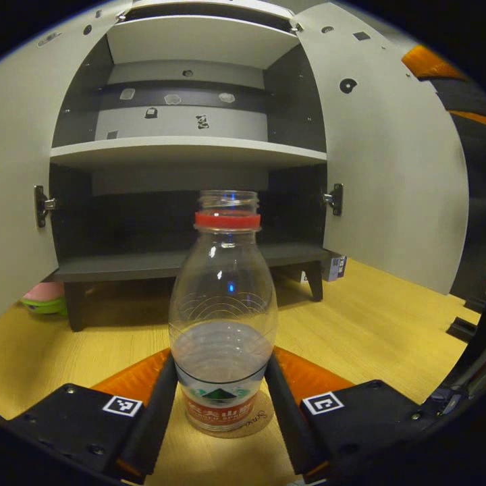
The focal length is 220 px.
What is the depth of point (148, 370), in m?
0.101
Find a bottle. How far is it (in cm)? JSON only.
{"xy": [223, 316], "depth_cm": 9.4}
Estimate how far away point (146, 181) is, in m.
0.486
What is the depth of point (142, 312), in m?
0.369
